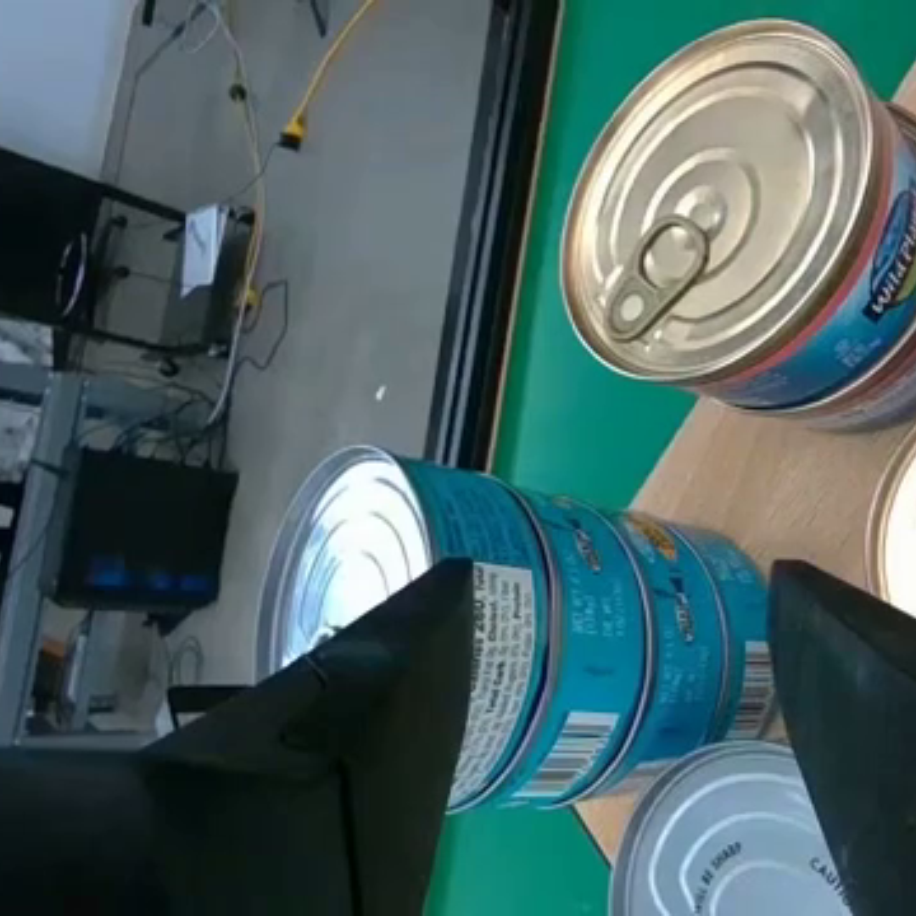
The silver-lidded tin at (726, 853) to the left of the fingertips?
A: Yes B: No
B
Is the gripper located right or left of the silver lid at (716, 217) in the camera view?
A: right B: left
B
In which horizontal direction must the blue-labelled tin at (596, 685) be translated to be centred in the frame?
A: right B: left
B
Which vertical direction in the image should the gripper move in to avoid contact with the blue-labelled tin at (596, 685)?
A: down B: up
B
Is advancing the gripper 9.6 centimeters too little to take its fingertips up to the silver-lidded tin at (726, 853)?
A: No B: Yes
A
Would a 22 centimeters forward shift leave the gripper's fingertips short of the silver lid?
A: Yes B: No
B
